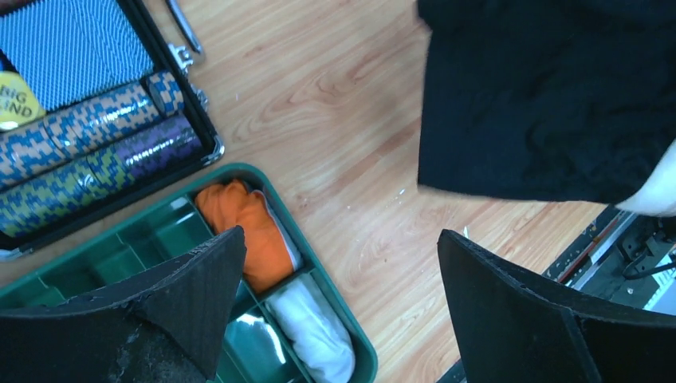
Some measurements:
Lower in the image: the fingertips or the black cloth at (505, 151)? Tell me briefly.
In the image, the fingertips appear lower than the black cloth at (505, 151).
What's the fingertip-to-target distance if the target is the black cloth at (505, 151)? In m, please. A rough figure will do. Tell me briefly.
Close to 0.18 metres.
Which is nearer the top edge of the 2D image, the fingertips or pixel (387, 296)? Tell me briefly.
The fingertips are nearer the top of the 2D image than pixel (387, 296).
